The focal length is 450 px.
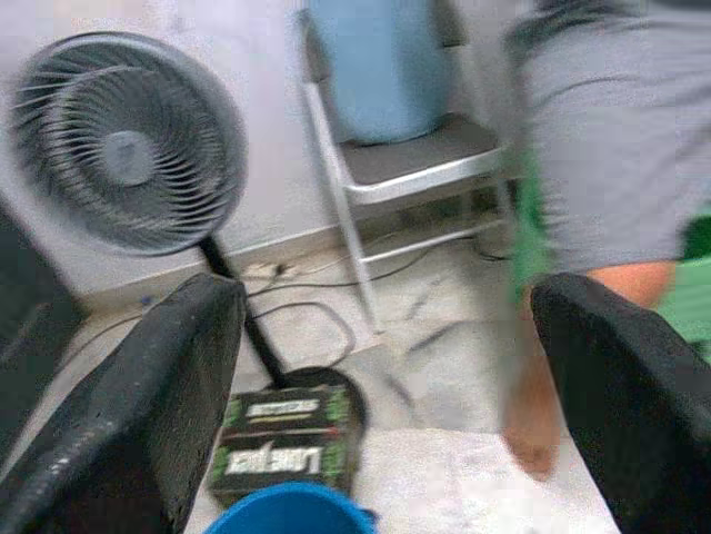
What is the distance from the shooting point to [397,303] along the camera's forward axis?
1.196m

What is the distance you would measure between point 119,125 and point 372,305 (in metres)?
0.724

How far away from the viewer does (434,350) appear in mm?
1039

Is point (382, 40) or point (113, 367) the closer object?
point (113, 367)

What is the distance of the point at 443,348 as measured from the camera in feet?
3.407

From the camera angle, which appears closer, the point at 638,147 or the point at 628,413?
the point at 628,413

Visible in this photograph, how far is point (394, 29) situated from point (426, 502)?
3.215ft

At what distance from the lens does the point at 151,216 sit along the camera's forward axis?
0.562 meters

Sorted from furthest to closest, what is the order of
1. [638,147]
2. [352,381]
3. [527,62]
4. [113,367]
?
[352,381]
[527,62]
[638,147]
[113,367]

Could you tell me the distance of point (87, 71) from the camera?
0.494m

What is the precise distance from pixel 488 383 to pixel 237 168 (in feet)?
2.229

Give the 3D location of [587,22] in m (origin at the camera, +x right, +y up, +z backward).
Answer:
(0.274, 0.285, -0.534)

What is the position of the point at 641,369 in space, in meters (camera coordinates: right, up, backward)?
(0.041, -0.015, -0.065)

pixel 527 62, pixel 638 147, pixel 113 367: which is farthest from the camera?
pixel 527 62

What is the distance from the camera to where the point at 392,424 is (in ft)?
3.028

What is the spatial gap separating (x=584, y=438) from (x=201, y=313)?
7.2 cm

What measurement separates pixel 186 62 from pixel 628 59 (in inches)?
19.38

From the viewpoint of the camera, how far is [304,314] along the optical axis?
125.2 cm

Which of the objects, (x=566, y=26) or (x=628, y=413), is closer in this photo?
(x=628, y=413)

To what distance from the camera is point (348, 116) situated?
3.631 ft

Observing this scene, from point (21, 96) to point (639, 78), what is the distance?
66.7 centimetres

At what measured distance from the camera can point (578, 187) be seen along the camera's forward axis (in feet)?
1.631

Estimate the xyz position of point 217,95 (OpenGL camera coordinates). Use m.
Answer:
(-0.160, 0.194, -0.522)
